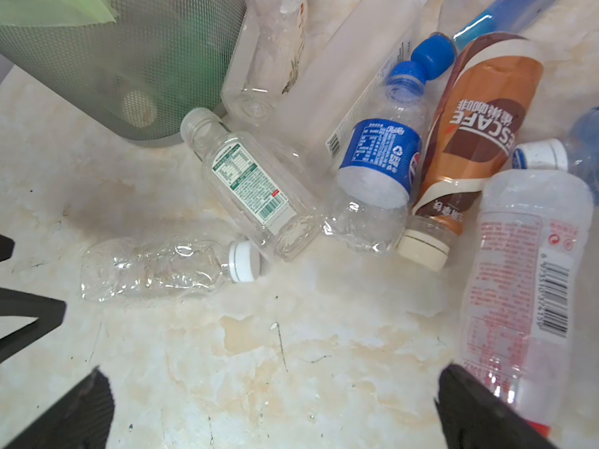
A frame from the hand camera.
**With 12 o'clock as straight ahead, which is closer to the direction of the blue cap at (433,54) for a viewer in front of the camera looking back at it: 3 o'clock or 9 o'clock?**
9 o'clock

**If you scatter-plot the objects' pixel coordinates on matplotlib's default y-up axes without inverting them, which of the blue cap at (433,54) or the white-labelled bottle at (262,194) is plotted higher?**
The white-labelled bottle

**Going left to right through the image, is the blue cap at (433,54) the first of the white-labelled bottle at (262,194) and the blue cap at (433,54) you would count?**
No

**If the photo were rotated 90 degrees clockwise, which would be further right: the blue cap at (433,54) or the white-labelled bottle at (262,194)?**
The blue cap

